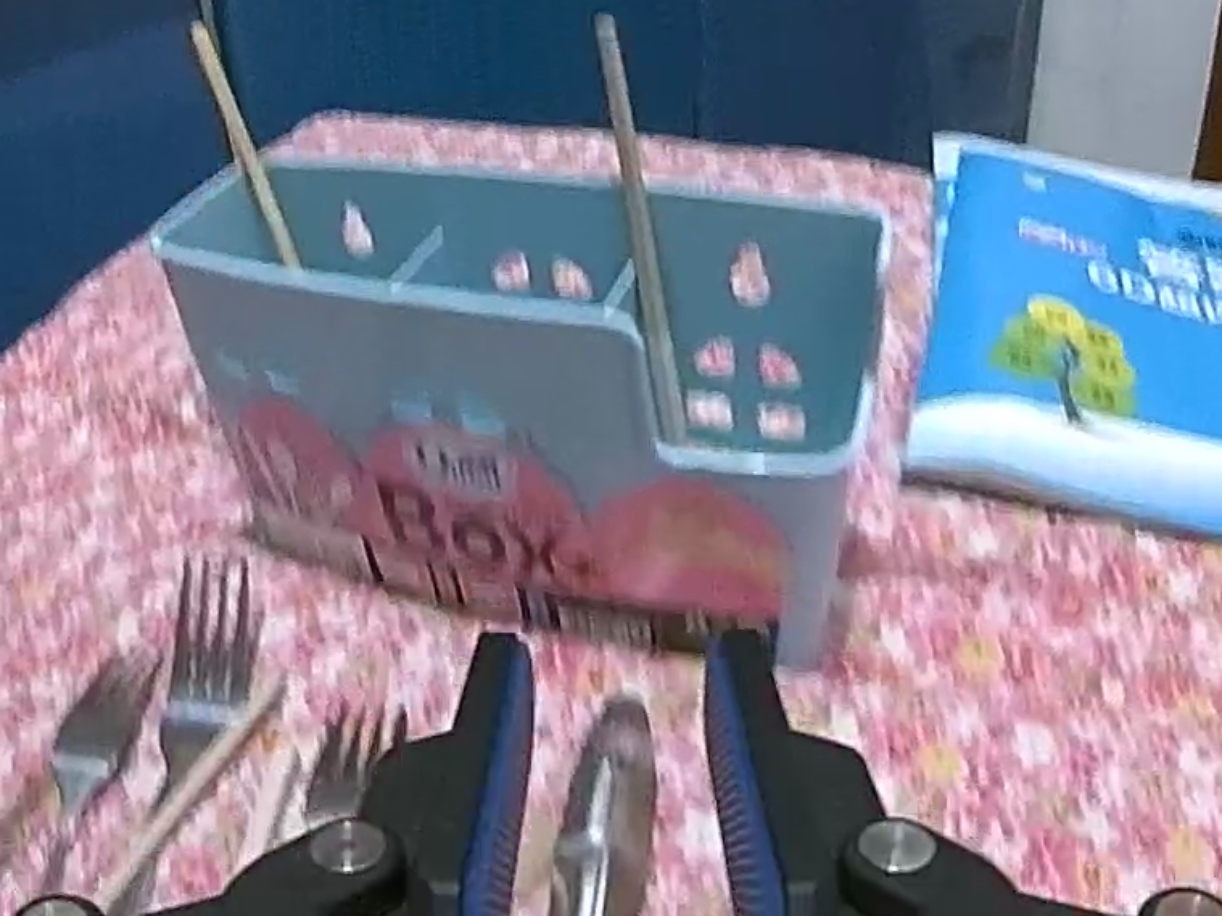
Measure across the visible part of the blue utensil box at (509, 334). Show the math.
Real size ≈ 12.4 cm
Edge pixels: (476, 612), (529, 176)
Apparent size = sqrt((529 - 476)^2 + (612 - 176)^2) = 439 px
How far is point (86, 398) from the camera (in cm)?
37.6
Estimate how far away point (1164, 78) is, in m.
1.260
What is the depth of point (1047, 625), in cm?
27.1
